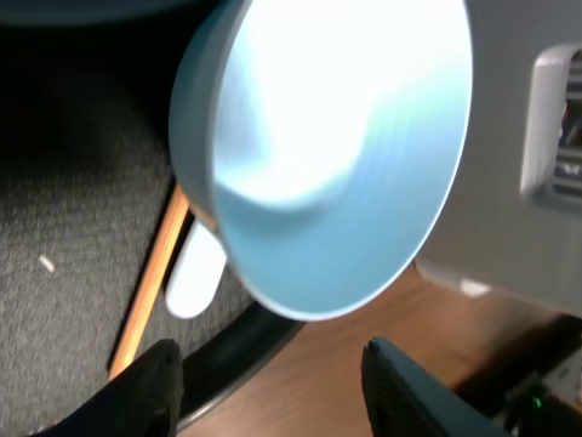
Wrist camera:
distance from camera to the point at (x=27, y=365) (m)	0.135
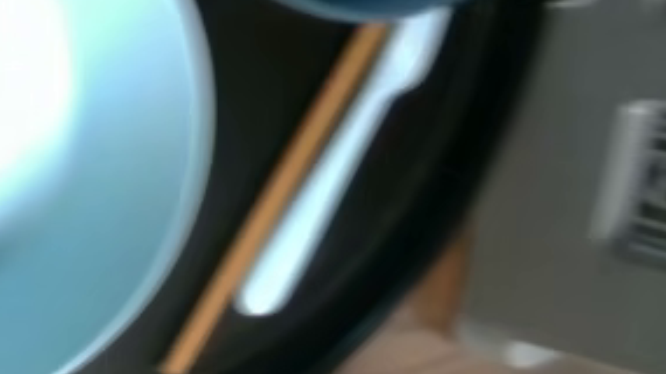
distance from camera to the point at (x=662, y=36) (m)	0.316
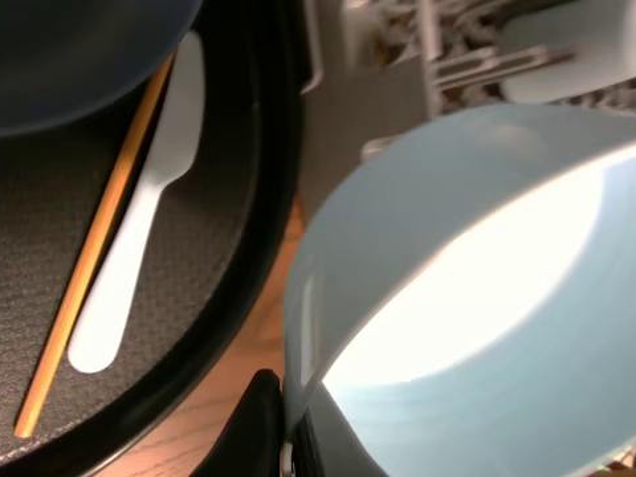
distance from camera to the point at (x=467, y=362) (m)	0.139
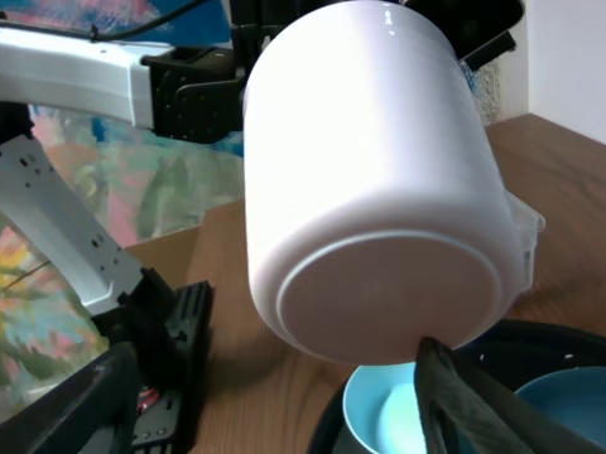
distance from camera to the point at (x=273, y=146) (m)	0.096
